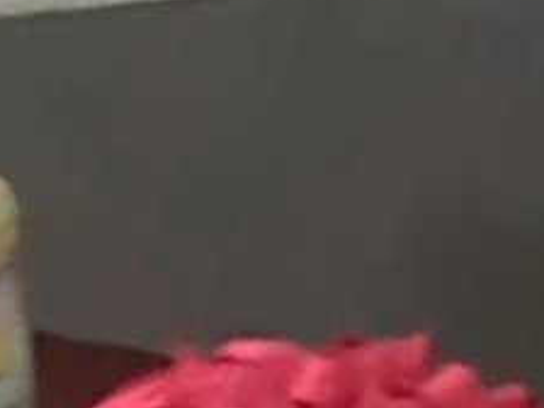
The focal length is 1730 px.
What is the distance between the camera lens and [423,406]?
734 mm

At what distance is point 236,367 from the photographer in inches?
32.75

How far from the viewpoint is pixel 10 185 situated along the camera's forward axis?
93.7 centimetres

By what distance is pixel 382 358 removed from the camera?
0.762 m
